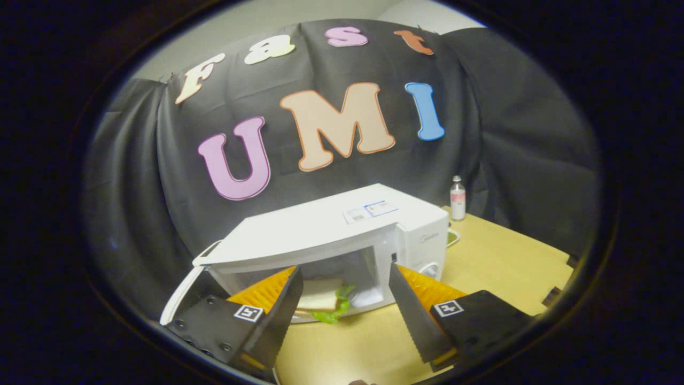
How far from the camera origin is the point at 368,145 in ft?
1.897

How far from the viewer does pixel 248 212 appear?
1.918 feet

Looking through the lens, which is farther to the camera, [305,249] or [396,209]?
[396,209]

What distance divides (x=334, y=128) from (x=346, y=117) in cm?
6.4

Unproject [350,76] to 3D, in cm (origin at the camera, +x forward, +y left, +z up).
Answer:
(48.7, -3.4, 51.9)

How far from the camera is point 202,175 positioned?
50.7cm

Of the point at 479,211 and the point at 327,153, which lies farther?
the point at 479,211

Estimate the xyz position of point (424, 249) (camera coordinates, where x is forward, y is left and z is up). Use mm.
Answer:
(236, -131, -94)

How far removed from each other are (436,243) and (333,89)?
0.613 m

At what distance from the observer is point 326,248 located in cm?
23.3

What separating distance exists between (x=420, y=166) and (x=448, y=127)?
10.91 inches

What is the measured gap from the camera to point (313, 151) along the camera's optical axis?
1.798 ft

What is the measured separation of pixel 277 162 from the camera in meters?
0.544

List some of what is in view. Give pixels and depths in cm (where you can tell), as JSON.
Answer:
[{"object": "white microwave", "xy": [331, 232], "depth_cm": 25.6}, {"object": "small bottle", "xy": [457, 199], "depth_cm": 54.6}, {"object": "wooden table", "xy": [497, 267]}]

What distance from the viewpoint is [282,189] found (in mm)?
574

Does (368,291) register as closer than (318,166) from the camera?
Yes

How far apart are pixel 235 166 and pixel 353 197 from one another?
453 millimetres

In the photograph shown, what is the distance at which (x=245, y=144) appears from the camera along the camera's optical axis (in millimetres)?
508
